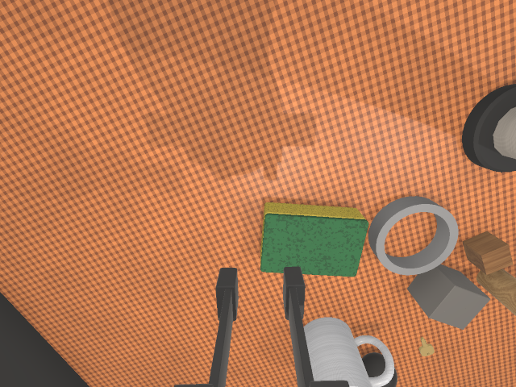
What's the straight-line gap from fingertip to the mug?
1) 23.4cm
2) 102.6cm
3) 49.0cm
1)
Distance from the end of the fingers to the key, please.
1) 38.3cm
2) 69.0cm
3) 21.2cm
1)
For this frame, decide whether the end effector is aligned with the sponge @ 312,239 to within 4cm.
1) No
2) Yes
1)
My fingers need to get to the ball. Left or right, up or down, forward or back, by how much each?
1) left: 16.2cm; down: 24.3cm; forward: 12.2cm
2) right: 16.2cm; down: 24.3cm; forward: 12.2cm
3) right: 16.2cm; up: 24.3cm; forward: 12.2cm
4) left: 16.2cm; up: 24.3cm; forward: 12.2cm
2)
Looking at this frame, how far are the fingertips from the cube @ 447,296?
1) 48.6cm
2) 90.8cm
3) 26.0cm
3)
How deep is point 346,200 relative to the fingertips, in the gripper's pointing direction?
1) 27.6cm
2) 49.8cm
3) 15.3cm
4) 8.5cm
3)
